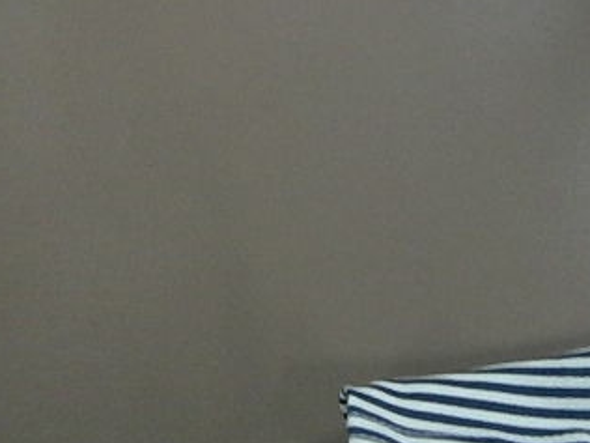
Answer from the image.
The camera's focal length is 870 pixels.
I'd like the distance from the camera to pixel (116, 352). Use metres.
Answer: I'd say 0.28 m.
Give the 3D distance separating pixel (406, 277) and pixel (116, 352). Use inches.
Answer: My estimate is 4 in.
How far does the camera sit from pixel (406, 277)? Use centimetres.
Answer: Pixel (406, 277) sits about 28 cm away.
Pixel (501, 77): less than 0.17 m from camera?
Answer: No.
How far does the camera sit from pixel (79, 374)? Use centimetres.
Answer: I'd say 28 cm.
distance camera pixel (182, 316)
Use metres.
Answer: Looks like 0.28 m.
